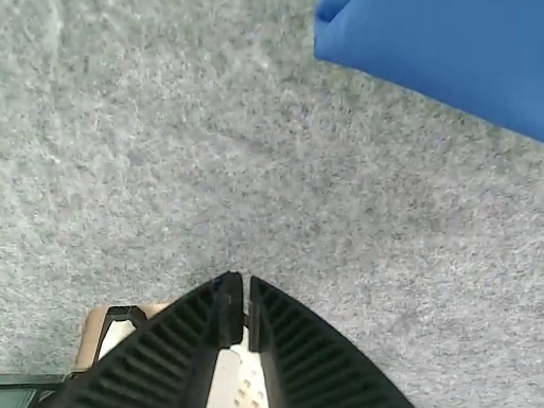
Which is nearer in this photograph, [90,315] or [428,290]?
[428,290]

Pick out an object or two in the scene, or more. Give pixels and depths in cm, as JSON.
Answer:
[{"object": "blue shirt", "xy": [478, 39], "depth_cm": 12.0}]

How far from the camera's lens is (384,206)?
7.74 inches

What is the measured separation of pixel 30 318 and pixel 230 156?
0.150 m

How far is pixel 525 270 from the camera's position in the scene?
0.685 feet

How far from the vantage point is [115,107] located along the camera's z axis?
0.183m

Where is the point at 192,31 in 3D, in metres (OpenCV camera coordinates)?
(-0.027, -0.059, 0.165)

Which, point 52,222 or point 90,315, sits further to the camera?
point 90,315

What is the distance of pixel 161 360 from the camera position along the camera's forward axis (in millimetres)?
98

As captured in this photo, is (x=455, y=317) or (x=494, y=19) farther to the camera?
(x=455, y=317)

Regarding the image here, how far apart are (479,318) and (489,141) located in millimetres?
94

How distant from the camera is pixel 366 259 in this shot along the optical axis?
0.212 meters

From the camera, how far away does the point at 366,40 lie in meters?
0.124

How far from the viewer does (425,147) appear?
0.181 m

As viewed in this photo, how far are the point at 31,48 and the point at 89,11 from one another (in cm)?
2.8

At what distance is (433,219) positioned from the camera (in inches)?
7.81

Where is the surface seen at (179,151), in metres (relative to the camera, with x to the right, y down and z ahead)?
(-0.037, -0.021, 0.191)

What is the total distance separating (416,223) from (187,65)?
0.111 metres
